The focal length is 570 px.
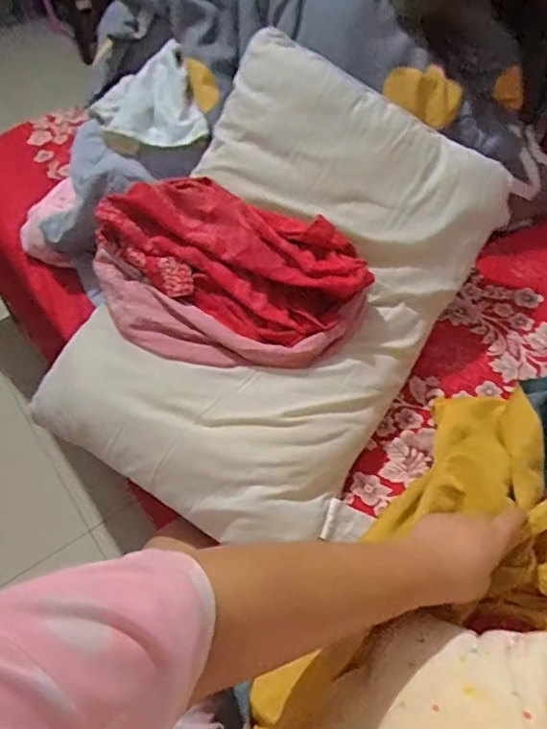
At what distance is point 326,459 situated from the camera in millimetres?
657

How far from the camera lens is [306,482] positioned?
2.108ft

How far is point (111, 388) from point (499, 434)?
0.467 meters

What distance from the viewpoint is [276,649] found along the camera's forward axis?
0.382m

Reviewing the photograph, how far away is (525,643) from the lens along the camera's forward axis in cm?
47.2

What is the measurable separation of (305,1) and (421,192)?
0.331m

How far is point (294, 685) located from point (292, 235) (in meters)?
0.486

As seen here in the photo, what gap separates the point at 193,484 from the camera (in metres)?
0.638

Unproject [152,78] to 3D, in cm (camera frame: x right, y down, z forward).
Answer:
(-19.5, -45.9, 91.0)

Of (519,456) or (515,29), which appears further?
(515,29)

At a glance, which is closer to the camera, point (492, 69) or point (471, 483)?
point (471, 483)

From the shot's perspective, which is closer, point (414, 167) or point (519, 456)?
point (519, 456)

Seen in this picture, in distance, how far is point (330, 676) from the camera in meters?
0.470

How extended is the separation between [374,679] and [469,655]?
0.258 ft

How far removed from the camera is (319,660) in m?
0.488

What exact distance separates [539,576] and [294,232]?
1.533ft

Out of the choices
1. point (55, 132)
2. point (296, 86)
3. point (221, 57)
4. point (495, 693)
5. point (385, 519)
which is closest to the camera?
point (495, 693)

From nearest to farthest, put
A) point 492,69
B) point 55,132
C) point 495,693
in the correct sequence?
point 495,693, point 492,69, point 55,132

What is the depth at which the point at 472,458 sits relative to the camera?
62.8 centimetres

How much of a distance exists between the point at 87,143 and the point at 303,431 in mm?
658

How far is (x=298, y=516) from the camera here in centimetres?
63.9

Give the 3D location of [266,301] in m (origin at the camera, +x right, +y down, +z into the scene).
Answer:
(-0.009, -0.080, 0.726)

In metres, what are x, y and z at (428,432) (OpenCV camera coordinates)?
(0.206, 0.090, 0.755)
